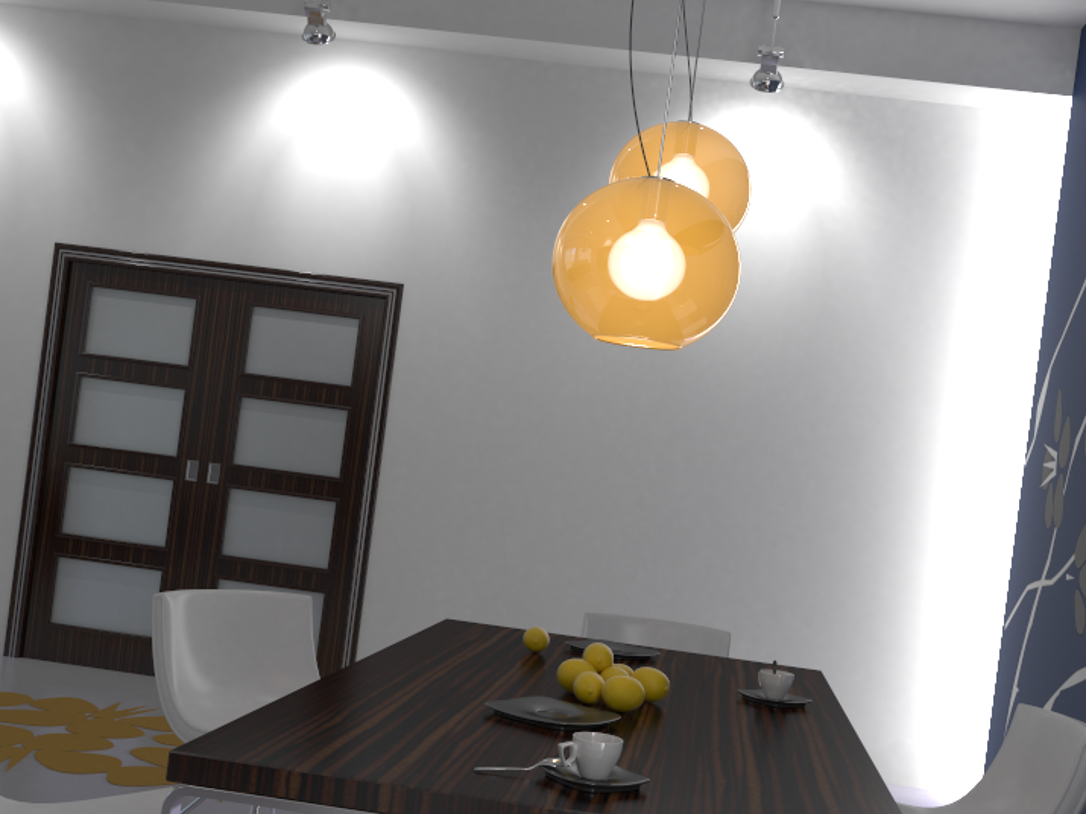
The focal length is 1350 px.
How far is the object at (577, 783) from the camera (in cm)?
215.0
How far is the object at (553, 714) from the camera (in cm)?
265.3
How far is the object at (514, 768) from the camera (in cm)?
213.8
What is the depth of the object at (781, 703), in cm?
322.8
